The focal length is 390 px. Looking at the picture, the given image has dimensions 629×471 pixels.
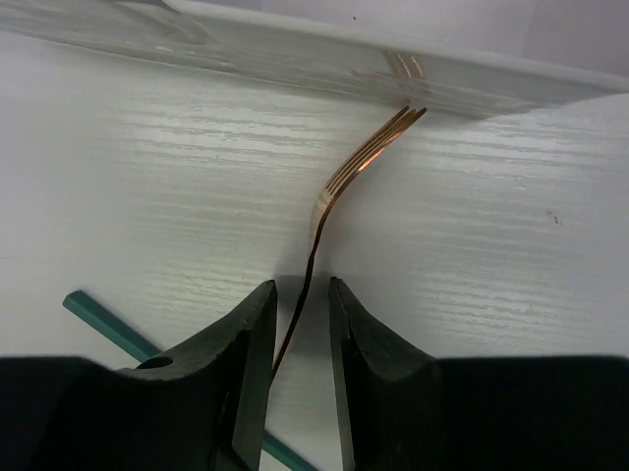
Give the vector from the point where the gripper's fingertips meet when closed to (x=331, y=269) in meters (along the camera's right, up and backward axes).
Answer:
(0.011, 0.007, 0.001)

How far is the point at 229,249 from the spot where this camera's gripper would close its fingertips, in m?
0.03

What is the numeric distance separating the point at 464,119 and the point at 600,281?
2.99 inches

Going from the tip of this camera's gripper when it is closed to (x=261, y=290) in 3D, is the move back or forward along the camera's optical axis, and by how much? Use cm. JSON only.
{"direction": "back", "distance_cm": 2.0}

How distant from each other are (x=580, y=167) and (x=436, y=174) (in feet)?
0.16

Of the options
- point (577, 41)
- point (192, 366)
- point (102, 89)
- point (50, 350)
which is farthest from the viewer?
point (50, 350)

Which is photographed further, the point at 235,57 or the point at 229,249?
the point at 229,249

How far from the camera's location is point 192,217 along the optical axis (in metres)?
0.15

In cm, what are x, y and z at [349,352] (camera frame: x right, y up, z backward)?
(0.7, -2.6, -8.7)

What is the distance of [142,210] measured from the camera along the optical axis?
0.15m

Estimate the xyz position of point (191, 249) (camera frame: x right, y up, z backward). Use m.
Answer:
(-0.050, -0.005, -0.154)

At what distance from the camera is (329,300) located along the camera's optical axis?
0.15m

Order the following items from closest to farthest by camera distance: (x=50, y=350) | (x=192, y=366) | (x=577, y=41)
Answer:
1. (x=192, y=366)
2. (x=577, y=41)
3. (x=50, y=350)

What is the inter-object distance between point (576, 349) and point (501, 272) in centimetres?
4.2

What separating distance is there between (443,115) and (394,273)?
0.193ft

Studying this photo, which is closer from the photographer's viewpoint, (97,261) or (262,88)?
(262,88)

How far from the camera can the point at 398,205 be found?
0.462 ft

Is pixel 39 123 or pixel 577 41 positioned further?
pixel 39 123

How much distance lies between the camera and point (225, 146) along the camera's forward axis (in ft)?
0.47

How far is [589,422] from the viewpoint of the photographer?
31 millimetres

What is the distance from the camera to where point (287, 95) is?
0.451 feet

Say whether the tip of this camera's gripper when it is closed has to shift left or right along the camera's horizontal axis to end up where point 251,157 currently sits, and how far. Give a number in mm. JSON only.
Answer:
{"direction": "left", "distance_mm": 19}

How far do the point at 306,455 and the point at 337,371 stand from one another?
72 millimetres

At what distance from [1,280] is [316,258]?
0.455 feet

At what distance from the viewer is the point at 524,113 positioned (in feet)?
0.42

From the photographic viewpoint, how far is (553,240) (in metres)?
0.14

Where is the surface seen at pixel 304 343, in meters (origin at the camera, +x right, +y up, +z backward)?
(-0.005, -0.042, -0.156)
